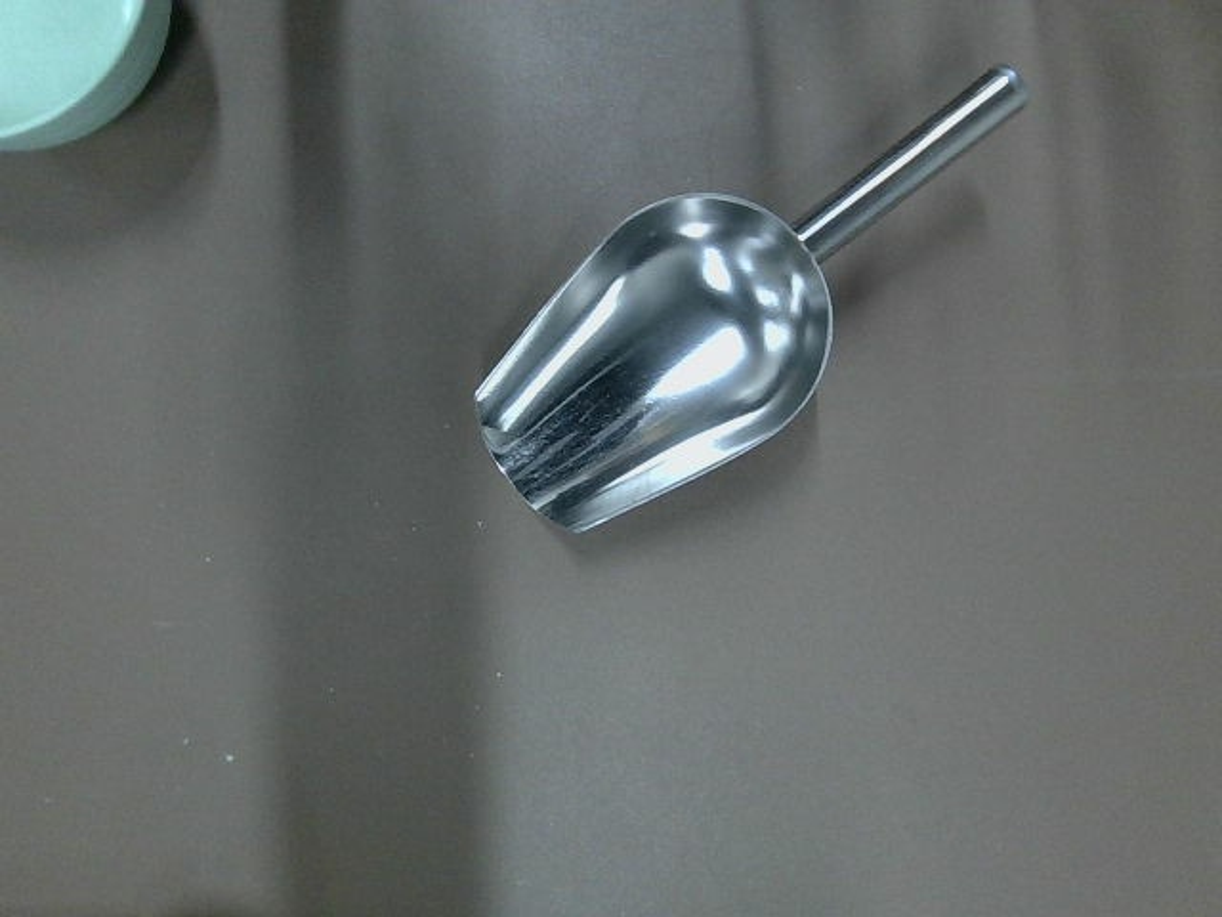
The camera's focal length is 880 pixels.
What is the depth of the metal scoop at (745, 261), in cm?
32.8
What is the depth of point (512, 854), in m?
0.366
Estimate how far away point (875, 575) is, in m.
0.366
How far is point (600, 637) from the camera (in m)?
0.367
